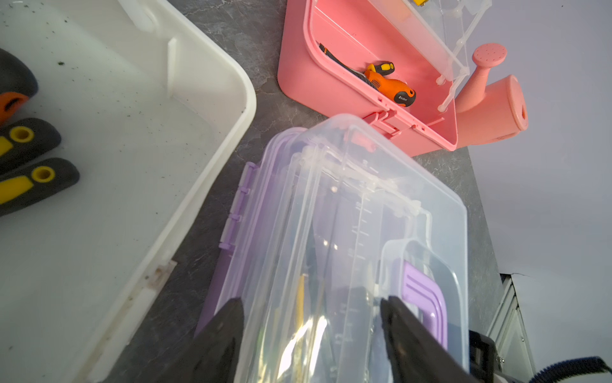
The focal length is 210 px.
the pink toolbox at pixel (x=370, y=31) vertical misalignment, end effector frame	Up 13.8 centimeters.
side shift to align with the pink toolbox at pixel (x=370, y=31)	Right 9.1 centimeters.
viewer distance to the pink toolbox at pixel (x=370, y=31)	30.7 centimeters.
